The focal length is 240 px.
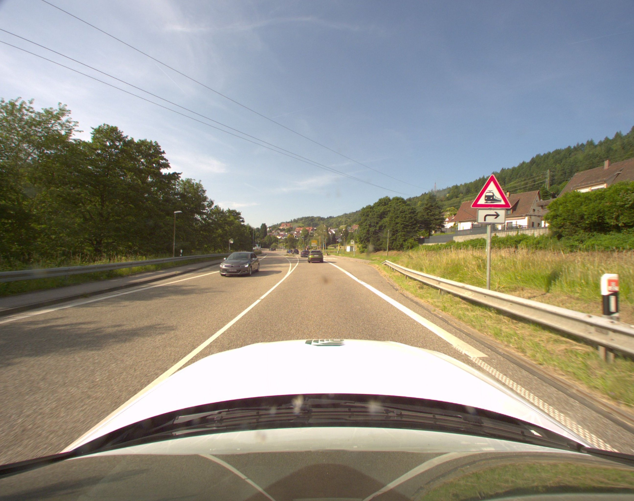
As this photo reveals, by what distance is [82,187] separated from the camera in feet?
59.1

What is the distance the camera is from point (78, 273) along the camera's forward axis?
31.0 ft

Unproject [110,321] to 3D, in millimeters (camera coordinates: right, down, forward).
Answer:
(-4570, 1553, 5139)

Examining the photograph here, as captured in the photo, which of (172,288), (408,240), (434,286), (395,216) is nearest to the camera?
(434,286)

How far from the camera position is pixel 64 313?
582 cm

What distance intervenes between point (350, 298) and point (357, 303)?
0.75 metres

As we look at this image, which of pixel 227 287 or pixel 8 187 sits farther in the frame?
pixel 8 187

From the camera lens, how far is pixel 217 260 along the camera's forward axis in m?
31.0

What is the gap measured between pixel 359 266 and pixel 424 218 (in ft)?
179

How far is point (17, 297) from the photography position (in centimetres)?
689

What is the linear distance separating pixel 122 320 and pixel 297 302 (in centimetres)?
410

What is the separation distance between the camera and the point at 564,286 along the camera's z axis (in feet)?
18.3

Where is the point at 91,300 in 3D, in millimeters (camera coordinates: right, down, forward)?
(-7134, 1571, 7364)

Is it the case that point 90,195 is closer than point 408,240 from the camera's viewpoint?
Yes

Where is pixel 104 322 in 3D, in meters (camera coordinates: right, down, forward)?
(-4.67, 1.56, 5.11)

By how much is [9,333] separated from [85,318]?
1.06 metres

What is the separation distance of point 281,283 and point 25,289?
821 cm

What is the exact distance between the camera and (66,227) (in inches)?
675

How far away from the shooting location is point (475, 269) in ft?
27.3

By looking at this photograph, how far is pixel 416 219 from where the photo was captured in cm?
6472

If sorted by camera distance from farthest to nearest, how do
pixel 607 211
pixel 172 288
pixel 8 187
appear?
pixel 607 211, pixel 8 187, pixel 172 288

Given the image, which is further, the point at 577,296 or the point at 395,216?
the point at 395,216

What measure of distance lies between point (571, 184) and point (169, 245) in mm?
62344
